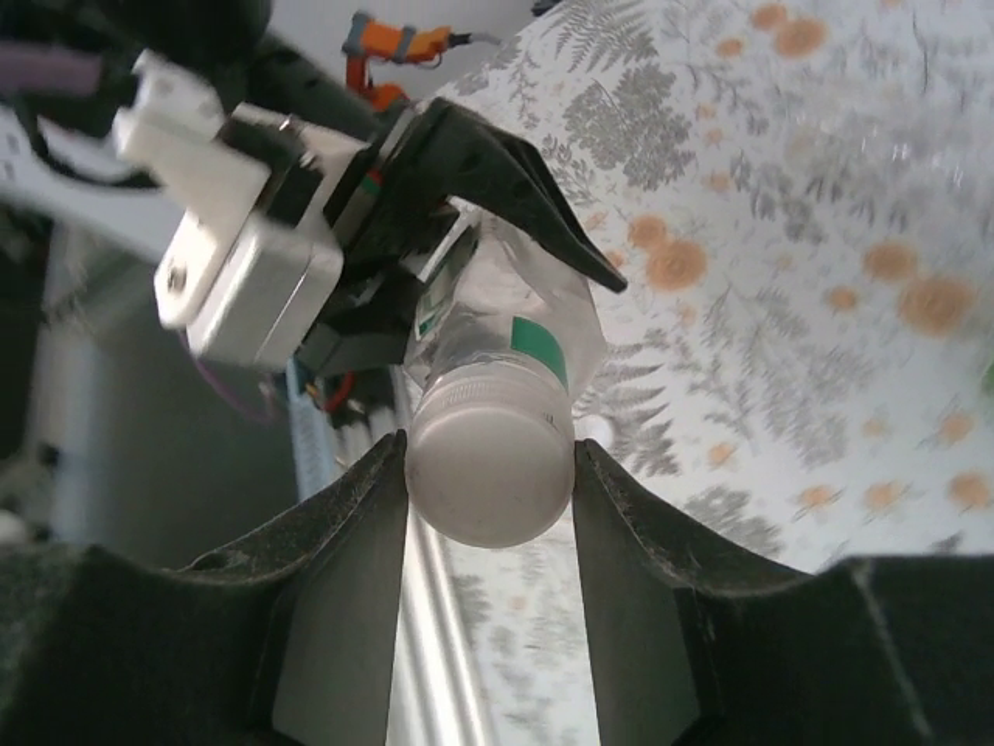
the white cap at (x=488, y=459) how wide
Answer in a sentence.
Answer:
The real-world width of the white cap at (x=488, y=459) is close to 1.4 in.
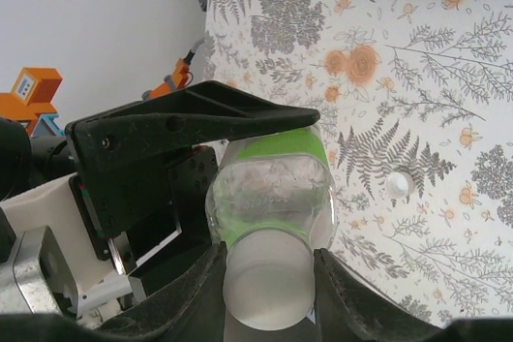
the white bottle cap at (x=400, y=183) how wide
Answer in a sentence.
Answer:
The real-world width of the white bottle cap at (x=400, y=183) is close to 1.2 in.
